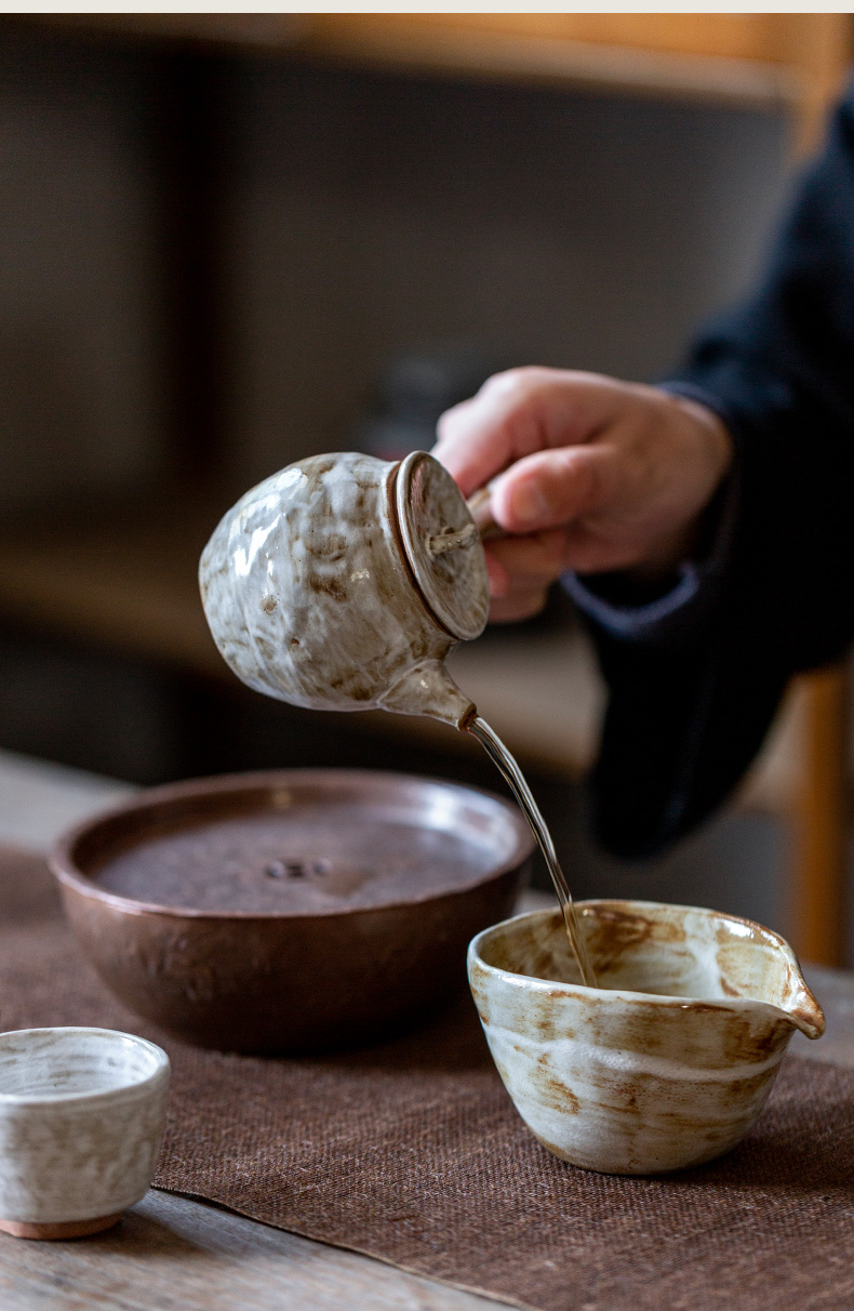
How wide should I open the fingers to get around the ceramic teapot?
Answer: ~9.1 cm
How far away from the viewer does the teapot lid at 444,567 sit?
Answer: ~71.7 cm
Quick question, how long is the teapot lid at 444,567?
Answer: ~6.2 cm
Based on this photo, what's the distance between the teapot lid at 444,567 and the ceramic teapot at 348,585?
Answer: ~4.1 cm
